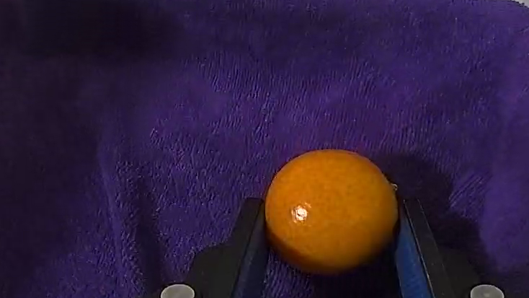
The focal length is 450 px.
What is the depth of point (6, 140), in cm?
15.7
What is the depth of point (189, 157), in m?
0.14
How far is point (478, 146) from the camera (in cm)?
12.2
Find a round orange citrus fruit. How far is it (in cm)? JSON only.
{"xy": [332, 211], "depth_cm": 10.2}
